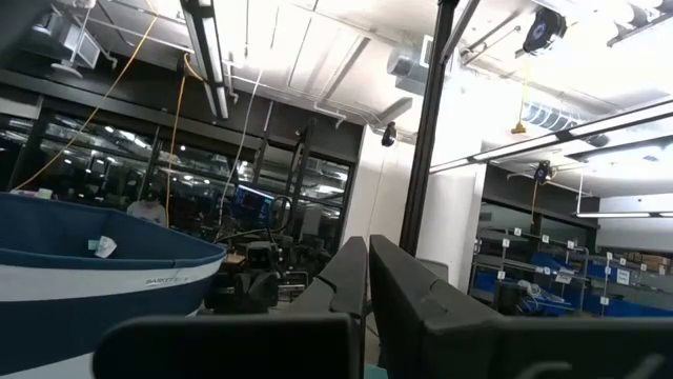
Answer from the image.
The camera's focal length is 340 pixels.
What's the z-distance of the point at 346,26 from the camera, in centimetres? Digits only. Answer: 324.0
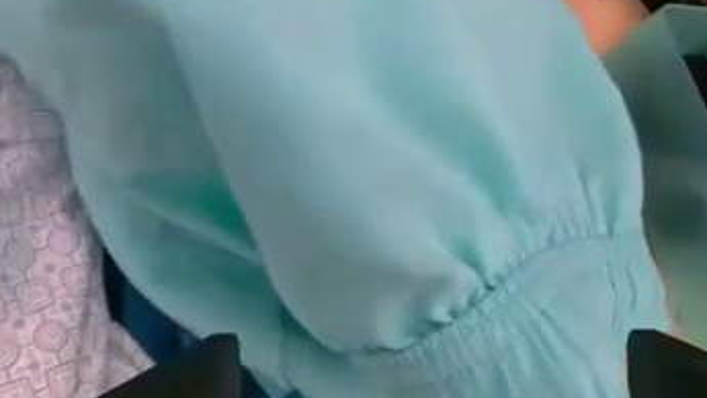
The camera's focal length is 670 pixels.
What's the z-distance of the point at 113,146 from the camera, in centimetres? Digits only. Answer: 18.4
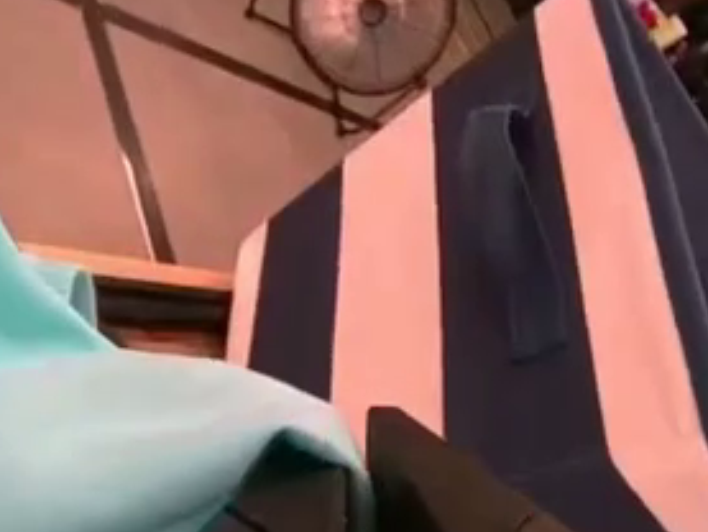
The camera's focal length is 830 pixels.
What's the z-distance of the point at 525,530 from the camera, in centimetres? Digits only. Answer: 7.1
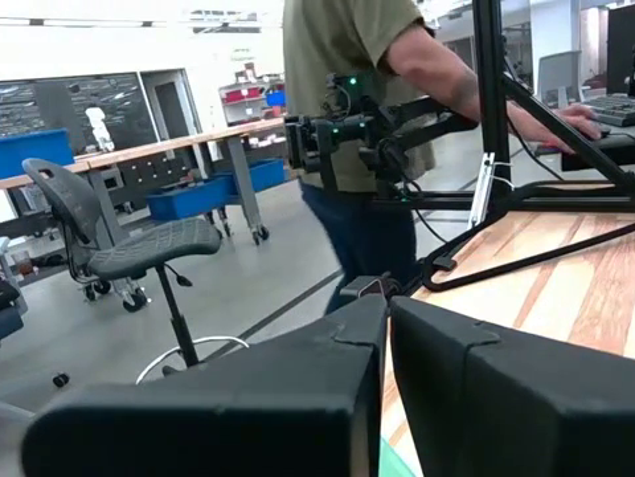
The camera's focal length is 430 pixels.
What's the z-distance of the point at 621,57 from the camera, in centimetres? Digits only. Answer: 132.3
